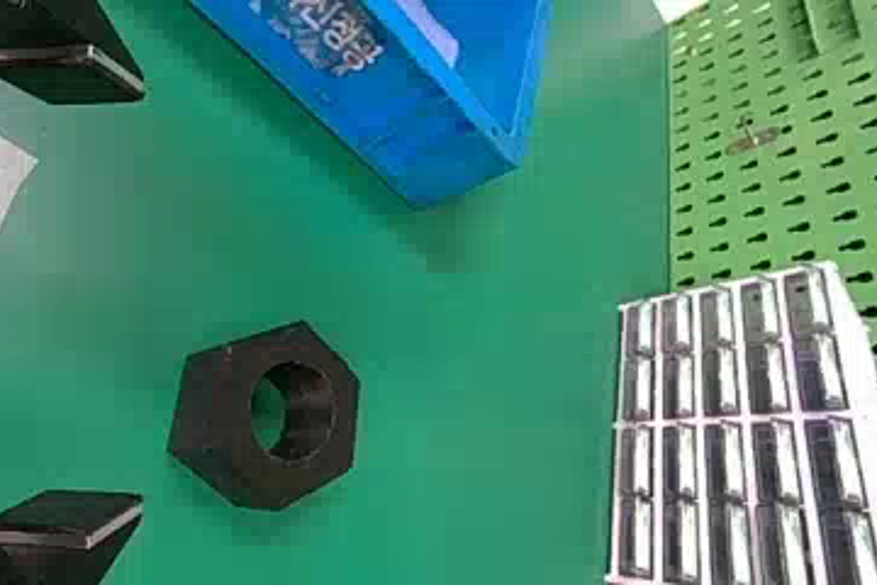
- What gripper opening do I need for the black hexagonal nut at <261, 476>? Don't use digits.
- ten centimetres
